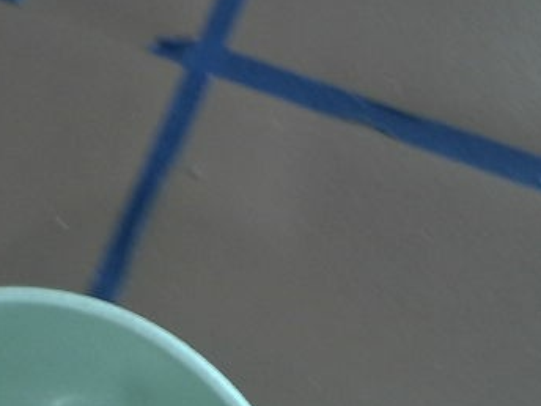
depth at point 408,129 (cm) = 22.5
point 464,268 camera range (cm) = 21.4
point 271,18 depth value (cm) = 23.9
